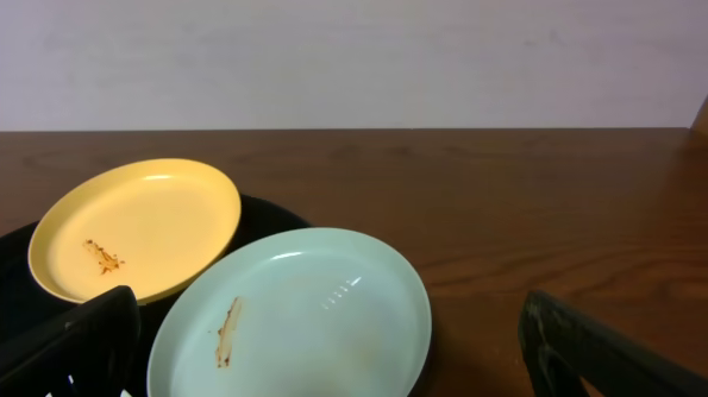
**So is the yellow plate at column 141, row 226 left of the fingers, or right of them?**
left

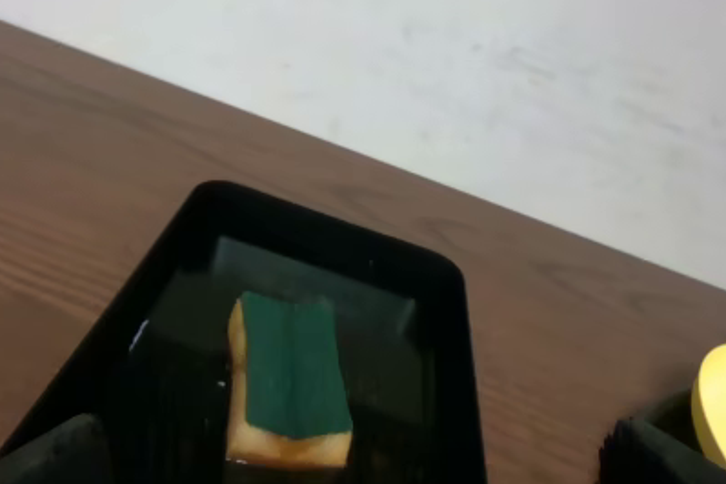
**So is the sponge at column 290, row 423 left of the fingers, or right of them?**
left

